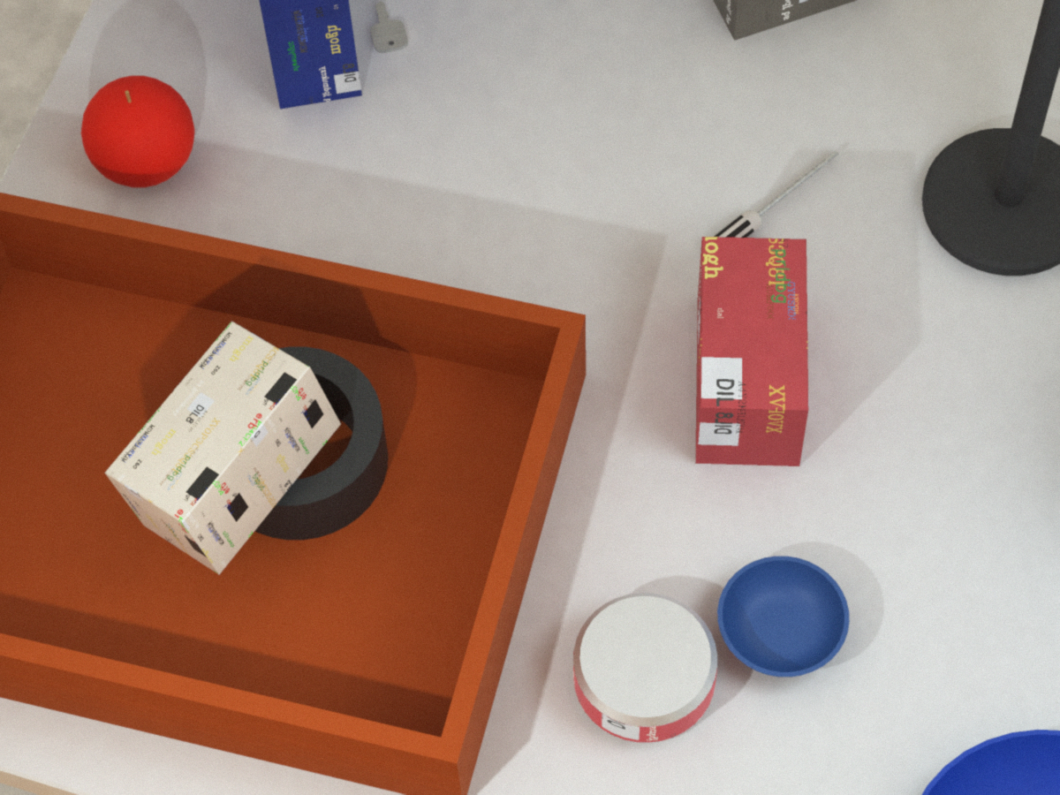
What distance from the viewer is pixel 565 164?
1.66 metres

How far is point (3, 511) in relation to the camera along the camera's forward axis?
5.039ft

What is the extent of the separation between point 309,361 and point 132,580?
17.3 centimetres

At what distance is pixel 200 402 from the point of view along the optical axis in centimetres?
143.1

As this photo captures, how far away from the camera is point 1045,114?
1.53 meters

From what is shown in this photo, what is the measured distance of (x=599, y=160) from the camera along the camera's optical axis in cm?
165.6

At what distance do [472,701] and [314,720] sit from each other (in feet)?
0.29

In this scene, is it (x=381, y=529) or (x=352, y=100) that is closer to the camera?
(x=381, y=529)

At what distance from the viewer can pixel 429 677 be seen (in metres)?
1.48

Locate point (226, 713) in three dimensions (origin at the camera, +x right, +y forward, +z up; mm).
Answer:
(-173, 1398, -180)

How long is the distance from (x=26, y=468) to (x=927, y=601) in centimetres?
56.8

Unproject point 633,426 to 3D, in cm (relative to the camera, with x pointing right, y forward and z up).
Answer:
(6.6, 155.8, -1.8)

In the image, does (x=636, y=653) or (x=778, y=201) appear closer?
(x=636, y=653)

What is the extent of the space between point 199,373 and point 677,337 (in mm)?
325

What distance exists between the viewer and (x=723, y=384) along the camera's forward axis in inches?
58.46

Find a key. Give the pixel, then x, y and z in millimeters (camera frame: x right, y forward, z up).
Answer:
[388, 32], at (-99, 1709, 254)

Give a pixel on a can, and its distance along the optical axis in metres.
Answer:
(645,667), 1.440 metres

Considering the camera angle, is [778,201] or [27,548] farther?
[778,201]

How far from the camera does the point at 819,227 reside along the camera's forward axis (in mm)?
1626
